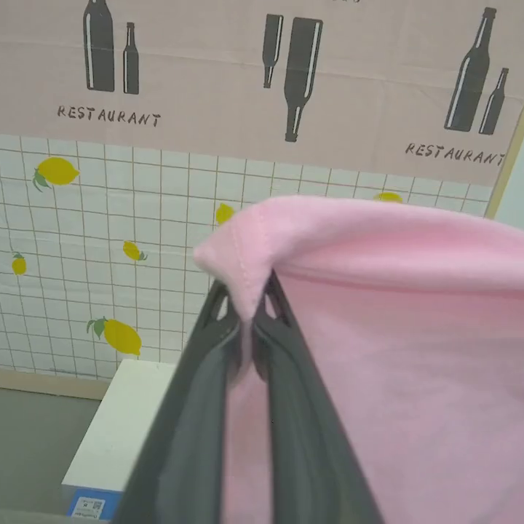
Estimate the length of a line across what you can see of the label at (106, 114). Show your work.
Real size ≈ 15.9 cm
Endpoints: (58, 110), (158, 120)
Apparent size = sqrt((158 - 58)^2 + (120 - 110)^2) = 100 px
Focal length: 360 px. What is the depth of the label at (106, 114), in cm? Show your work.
Depth = focal length * real size / apparent size = 360 * 15.9 / 100 = 57.2 cm
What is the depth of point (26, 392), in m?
0.807
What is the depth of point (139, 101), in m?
0.553
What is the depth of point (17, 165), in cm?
60.0
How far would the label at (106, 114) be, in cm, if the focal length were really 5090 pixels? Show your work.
Depth = focal length * real size / apparent size = 5090 * 15.9 / 100 = 809.3 cm
